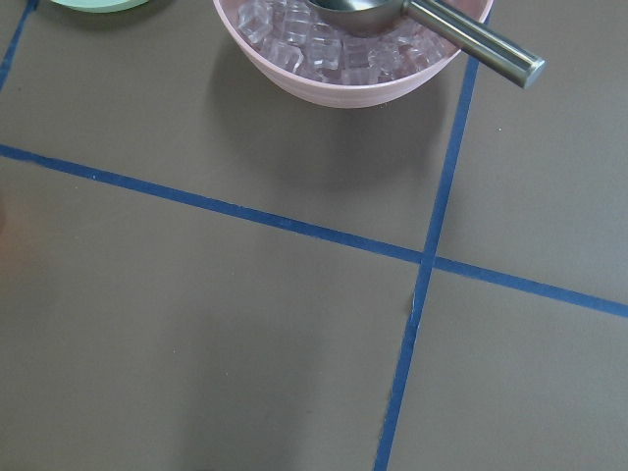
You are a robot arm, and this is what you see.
camera to pixel (x=396, y=199) distance pls
Reply in plain English.
Pixel (x=396, y=199) sits about 37.8cm away.

So how far away from us is pixel (x=307, y=204) in this picture? Reply in plain English.
The camera is 37.9cm from pixel (x=307, y=204).

What's the camera's distance to pixel (x=606, y=324)? Reply in plain English.
36.0cm, roughly.

what is distance of pixel (x=291, y=329) to the camera
Reply in plain English.
Depth: 36.2cm.

Could you estimate how far pixel (x=586, y=349) is from the camera? Reply in plain English.
Somewhere near 35.7cm.

camera to pixel (x=581, y=387) distance pls
Reply in plain English.
That's 35.2cm.

How far is pixel (x=270, y=281) from where the picture was taken? Reply in plain English.
I'd say 36.9cm.

